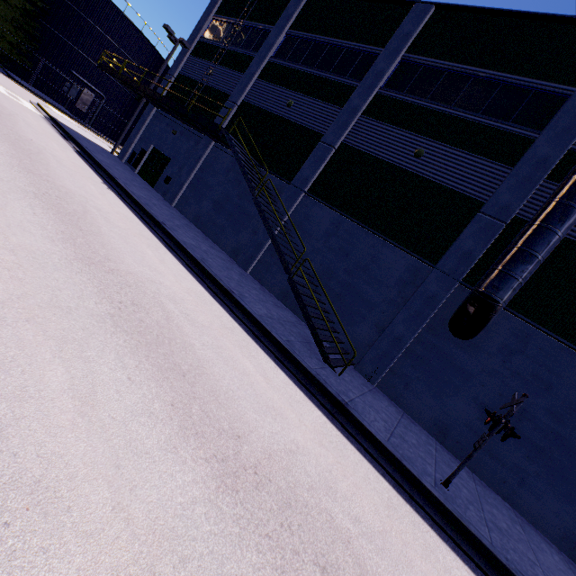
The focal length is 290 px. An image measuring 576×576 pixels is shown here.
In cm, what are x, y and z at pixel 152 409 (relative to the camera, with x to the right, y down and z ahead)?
(-171, 154, 364)

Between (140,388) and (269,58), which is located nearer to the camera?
(140,388)

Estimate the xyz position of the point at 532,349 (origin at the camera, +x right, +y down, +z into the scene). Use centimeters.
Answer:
(781, 197, 921)

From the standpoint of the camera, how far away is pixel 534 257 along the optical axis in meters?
8.45

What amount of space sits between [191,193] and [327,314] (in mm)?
11980

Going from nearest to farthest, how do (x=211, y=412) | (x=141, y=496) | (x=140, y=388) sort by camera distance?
1. (x=141, y=496)
2. (x=140, y=388)
3. (x=211, y=412)

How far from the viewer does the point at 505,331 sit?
379 inches

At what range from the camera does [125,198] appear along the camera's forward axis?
12.9 meters

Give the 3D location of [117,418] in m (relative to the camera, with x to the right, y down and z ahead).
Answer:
(-1.91, 1.46, 3.22)

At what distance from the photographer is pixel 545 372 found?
895 cm

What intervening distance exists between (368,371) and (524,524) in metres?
5.77

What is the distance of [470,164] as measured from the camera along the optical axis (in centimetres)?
1114

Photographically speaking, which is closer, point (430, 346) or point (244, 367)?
point (244, 367)

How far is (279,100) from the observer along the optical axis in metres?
16.4

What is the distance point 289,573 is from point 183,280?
7.14 metres

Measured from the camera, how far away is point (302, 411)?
242 inches

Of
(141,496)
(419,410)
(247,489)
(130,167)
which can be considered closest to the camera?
(141,496)

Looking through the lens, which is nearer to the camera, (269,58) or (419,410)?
(419,410)

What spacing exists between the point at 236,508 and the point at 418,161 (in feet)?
43.5

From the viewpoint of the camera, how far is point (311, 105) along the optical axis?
1523cm

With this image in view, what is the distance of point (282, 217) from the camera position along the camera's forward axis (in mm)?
14406

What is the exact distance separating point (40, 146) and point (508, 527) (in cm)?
1981

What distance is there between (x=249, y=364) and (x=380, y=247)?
8080 mm
